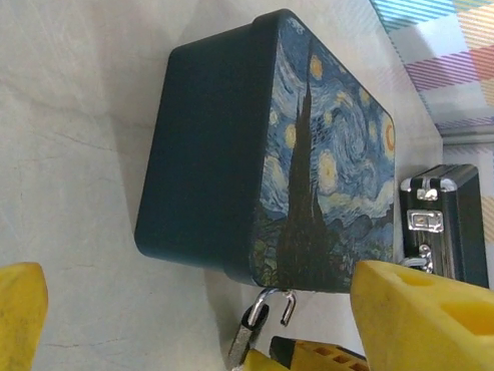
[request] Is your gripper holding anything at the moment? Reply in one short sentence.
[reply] No, the main yellow fingers are open and not holding anything.
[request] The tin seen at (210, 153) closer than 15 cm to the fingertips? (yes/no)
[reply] Yes
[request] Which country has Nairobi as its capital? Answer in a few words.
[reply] Kenya
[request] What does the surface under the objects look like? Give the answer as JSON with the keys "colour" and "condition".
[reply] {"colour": "off-white", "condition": "scuffed"}
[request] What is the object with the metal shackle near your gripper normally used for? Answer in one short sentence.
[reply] It is normally used to lock things shut.
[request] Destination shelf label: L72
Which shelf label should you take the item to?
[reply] L72
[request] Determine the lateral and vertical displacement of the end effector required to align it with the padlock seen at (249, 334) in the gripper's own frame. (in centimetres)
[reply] 3 cm right and 14 cm down
